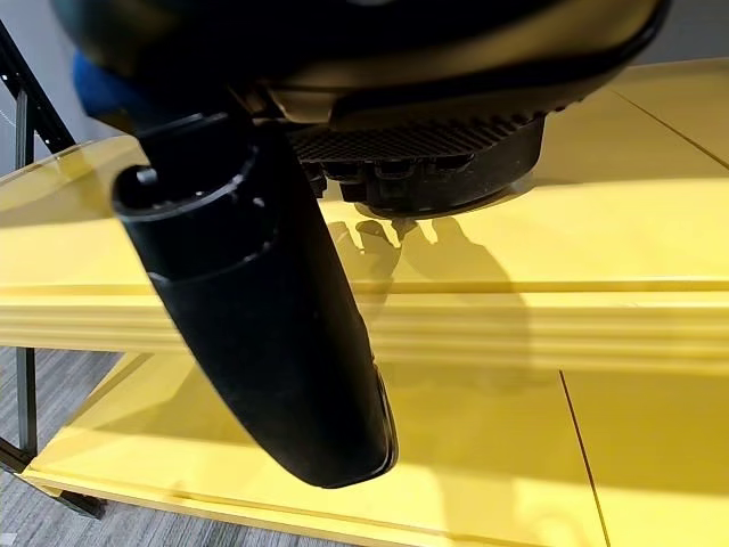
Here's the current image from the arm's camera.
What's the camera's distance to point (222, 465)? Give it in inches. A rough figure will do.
20 inches
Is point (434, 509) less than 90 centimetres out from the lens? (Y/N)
Y
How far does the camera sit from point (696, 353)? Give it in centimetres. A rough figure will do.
12 centimetres
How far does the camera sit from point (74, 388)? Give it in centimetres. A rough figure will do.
93 centimetres
